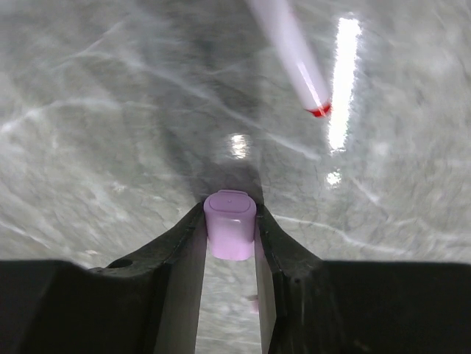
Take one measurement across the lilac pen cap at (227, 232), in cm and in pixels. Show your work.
Physical size ~ 3.6 cm
Edge pixels: (226, 259), (231, 190)
Size in the image = sqrt((231 - 226)**2 + (259 - 190)**2) = 69 px
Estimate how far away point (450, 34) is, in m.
0.086
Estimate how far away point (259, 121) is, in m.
0.111
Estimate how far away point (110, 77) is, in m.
0.101
